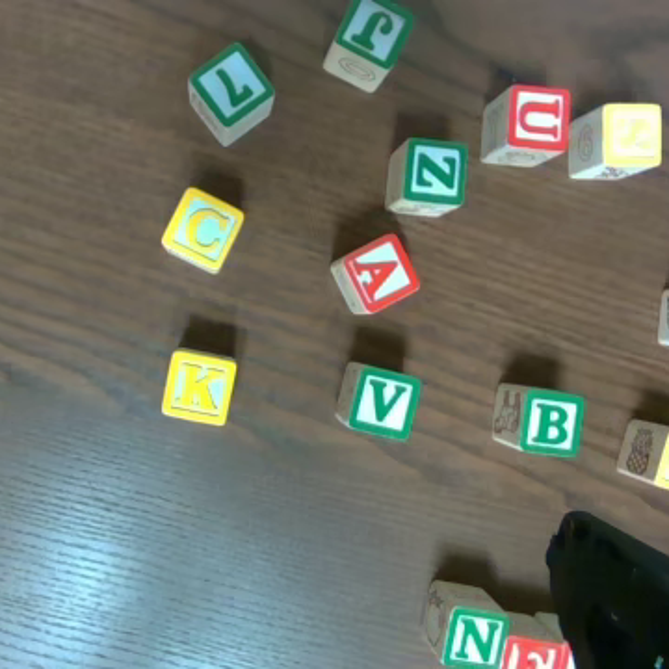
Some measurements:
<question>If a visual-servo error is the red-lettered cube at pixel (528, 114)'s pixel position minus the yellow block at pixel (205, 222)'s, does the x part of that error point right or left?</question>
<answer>Right</answer>
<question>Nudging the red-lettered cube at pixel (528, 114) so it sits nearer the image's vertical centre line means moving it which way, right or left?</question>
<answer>Left</answer>
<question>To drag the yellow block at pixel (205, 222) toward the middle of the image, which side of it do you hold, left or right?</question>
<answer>Right</answer>
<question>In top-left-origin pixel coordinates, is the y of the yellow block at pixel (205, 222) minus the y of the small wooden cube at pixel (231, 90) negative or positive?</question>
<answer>Positive</answer>
